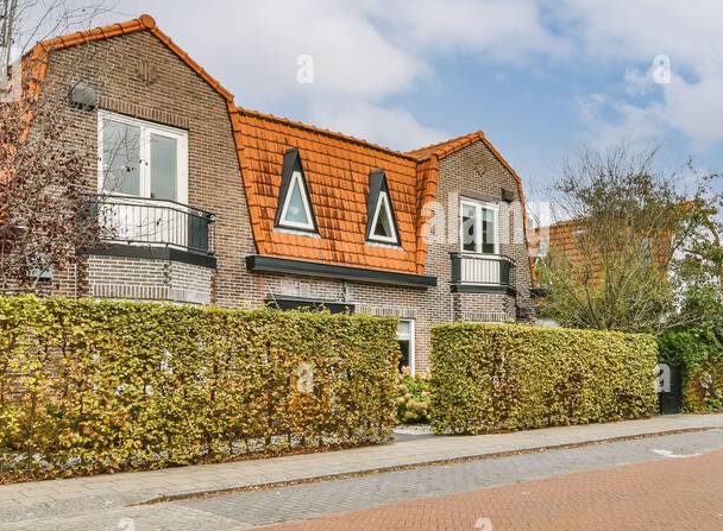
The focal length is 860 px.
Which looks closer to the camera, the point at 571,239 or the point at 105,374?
the point at 105,374

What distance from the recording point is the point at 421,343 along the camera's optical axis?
73.6 feet

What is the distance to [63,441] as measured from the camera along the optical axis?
1157cm

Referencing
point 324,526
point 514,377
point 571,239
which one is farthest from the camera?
point 571,239

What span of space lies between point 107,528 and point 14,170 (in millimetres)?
5845

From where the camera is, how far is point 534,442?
1572 centimetres

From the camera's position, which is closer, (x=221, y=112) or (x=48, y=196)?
(x=48, y=196)

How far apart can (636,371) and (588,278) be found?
3.49m

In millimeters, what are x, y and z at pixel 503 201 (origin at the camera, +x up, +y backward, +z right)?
(1902, -25251, 4246)

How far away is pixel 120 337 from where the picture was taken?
481 inches

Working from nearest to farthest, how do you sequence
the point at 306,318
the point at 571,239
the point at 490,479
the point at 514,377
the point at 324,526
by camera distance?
the point at 324,526 < the point at 490,479 < the point at 306,318 < the point at 514,377 < the point at 571,239

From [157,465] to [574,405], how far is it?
33.8ft

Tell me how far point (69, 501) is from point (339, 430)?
5.58 metres

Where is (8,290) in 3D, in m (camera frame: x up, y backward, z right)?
(-0.40, -14.40, -5.42)

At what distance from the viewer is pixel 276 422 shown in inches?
549

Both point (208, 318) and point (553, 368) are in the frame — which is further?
point (553, 368)

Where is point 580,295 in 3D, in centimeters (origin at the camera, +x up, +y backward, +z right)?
(-82, -2324, 609)

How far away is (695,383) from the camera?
2421 cm

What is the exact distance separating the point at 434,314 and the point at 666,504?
13.2 metres

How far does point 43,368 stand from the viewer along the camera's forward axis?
11.5 metres

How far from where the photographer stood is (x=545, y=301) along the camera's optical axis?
25280 millimetres

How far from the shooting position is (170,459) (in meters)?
12.6

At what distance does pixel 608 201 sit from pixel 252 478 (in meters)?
16.0
